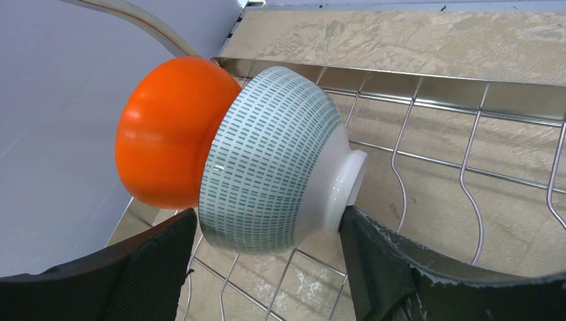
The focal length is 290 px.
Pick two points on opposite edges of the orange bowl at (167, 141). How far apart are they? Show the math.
Actual span: about 9.9 cm
Edge pixels: (143, 202), (197, 56)
Span in the image = sqrt((197 - 143)^2 + (202 - 56)^2) = 156 px
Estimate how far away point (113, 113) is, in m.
0.349
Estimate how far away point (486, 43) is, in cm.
23.1
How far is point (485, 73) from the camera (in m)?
0.222
